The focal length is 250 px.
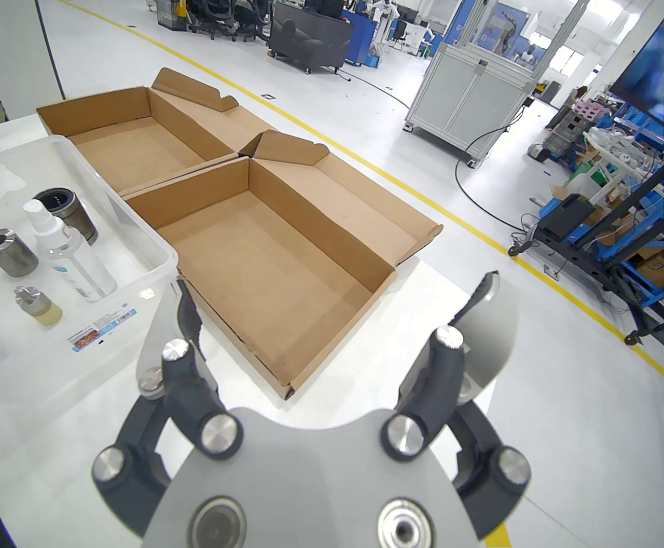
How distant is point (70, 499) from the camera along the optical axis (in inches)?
7.50

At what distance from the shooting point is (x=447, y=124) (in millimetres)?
2559

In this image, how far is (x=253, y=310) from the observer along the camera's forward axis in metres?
0.340

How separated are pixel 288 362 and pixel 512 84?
303.5 cm

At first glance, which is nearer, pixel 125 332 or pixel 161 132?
pixel 125 332

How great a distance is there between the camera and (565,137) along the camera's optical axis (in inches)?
141.27

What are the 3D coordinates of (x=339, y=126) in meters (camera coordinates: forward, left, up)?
(2.346, -0.149, 1.334)

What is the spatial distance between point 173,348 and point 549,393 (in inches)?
63.97

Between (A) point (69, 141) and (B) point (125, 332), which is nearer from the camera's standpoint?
(B) point (125, 332)

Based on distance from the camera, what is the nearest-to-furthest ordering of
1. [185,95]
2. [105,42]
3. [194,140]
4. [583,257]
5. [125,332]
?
[125,332] < [194,140] < [185,95] < [583,257] < [105,42]

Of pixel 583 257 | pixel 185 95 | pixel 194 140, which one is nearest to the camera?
pixel 194 140

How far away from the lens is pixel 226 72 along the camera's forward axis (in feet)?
8.401

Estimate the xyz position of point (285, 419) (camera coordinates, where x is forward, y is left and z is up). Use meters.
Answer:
(0.271, 0.042, -0.170)

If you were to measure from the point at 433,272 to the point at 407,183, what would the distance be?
1722mm

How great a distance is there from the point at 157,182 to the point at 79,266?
0.514ft

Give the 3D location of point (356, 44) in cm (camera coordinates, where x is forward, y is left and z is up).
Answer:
(401.8, -56.5, 376.3)

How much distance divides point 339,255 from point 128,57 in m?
3.371

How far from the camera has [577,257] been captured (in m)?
1.680

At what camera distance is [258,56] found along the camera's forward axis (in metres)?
3.272

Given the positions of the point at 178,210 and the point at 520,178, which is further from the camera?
the point at 520,178

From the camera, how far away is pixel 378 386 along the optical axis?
0.317 meters

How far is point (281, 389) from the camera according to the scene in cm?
24.0

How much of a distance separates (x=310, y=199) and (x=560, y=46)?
9.783 feet
